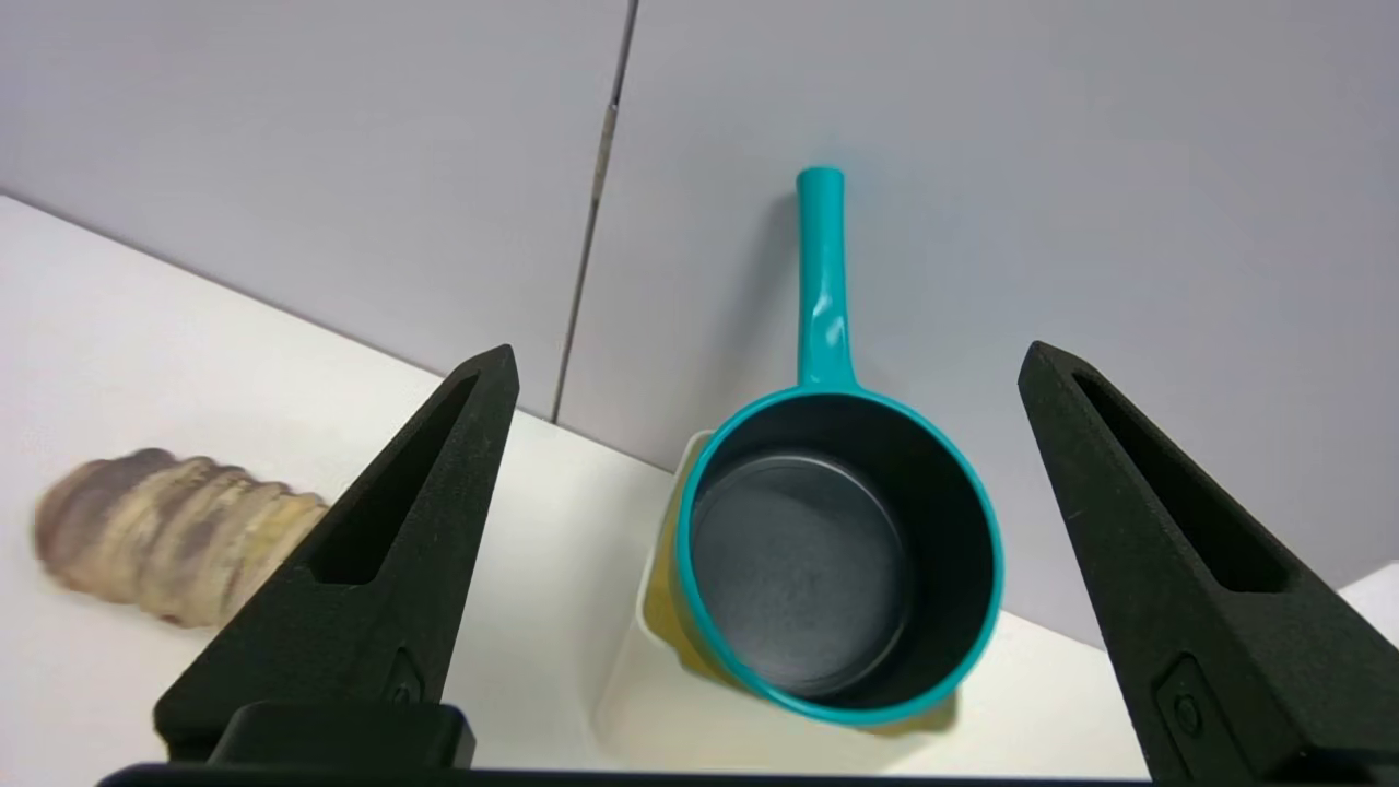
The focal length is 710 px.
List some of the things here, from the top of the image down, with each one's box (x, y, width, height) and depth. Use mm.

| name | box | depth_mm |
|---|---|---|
| teal saucepan | [673, 168, 329, 558] | 283 |
| brown striped plush toy | [34, 448, 293, 178] | 290 |

